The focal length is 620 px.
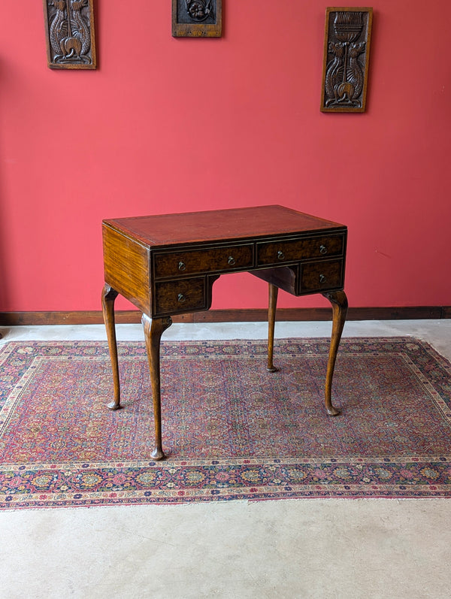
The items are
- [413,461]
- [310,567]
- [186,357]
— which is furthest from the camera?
[186,357]

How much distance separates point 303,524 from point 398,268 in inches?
95.4

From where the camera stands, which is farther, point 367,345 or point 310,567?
point 367,345

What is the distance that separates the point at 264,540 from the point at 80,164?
8.63ft

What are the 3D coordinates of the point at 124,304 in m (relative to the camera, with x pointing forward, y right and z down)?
(4.15, -0.68, 0.04)

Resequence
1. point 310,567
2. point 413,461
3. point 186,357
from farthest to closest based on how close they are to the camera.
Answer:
point 186,357 > point 413,461 > point 310,567

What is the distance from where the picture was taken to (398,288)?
425 centimetres

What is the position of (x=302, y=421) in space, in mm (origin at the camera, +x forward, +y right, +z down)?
(2902, 361, 570)

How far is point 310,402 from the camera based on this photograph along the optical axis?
308 centimetres

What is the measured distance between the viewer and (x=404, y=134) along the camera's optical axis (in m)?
3.99

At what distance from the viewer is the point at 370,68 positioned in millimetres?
3848

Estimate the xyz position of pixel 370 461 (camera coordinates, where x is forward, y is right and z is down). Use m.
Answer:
(2.58, 0.60, 0.67)

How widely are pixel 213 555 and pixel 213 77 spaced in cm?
282

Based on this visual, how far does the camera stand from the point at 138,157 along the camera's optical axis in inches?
153

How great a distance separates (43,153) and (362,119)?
201cm

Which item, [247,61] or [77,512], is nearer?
[77,512]

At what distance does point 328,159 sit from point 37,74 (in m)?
1.86

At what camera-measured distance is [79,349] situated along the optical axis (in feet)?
12.1

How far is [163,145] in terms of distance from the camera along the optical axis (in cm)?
389

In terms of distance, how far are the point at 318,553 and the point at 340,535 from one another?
130 mm

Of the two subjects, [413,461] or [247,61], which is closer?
[413,461]

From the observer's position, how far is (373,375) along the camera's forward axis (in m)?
3.38

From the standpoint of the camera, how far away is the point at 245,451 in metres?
2.65
